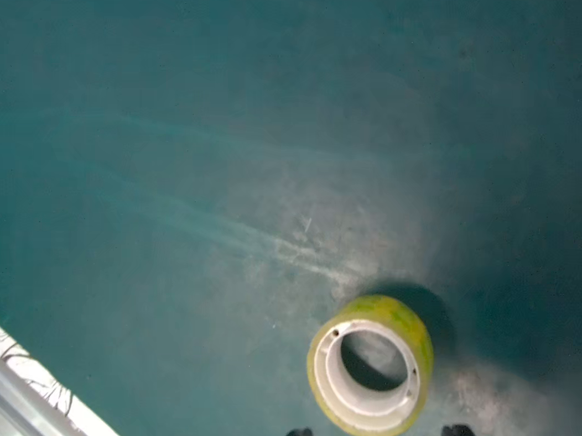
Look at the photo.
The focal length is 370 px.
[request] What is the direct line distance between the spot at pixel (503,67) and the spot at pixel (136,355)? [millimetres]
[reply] 180 millimetres.
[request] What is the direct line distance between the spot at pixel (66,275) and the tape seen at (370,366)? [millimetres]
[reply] 144 millimetres.
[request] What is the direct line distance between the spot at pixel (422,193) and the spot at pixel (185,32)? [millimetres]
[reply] 104 millimetres.
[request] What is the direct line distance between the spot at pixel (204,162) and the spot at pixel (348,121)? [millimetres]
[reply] 59 millimetres.
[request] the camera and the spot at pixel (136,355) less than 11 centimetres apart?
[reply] No.
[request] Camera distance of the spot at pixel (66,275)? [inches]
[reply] 7.5 inches.
